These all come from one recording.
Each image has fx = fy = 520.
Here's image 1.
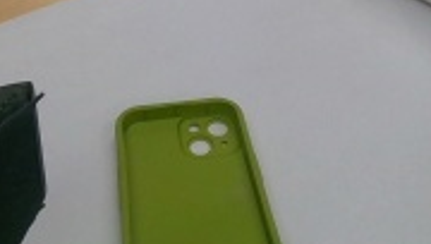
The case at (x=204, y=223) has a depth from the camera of 0.272 meters.
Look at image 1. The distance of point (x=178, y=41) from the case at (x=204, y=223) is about 0.158 meters.
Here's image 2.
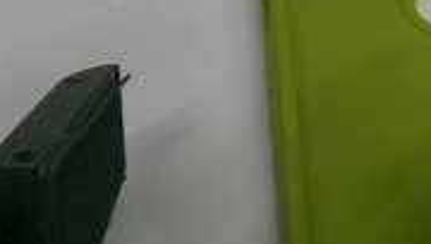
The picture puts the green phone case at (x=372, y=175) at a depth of 0.116 meters.
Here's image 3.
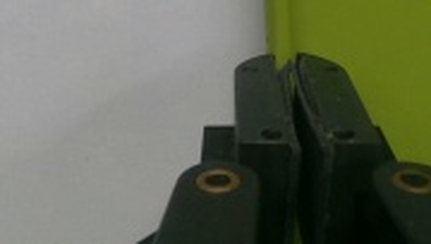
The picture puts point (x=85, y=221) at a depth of 0.124 meters.
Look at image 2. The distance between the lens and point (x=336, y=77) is 0.124 meters.
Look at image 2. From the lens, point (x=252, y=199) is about 0.117 meters away.
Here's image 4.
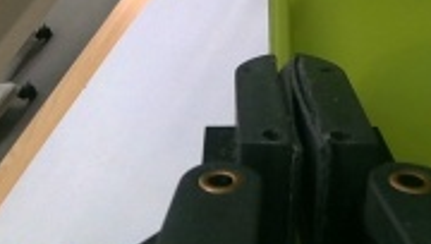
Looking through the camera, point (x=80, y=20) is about 2.103 meters away.
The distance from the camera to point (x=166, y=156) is 0.364 meters.
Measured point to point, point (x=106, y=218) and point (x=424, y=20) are 0.302 meters apart.
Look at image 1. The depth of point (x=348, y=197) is 0.289 meters.
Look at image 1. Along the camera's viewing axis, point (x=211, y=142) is 0.311 meters out.
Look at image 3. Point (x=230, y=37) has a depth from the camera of 0.140 meters.
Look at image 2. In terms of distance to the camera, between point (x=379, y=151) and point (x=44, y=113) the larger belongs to point (x=379, y=151).
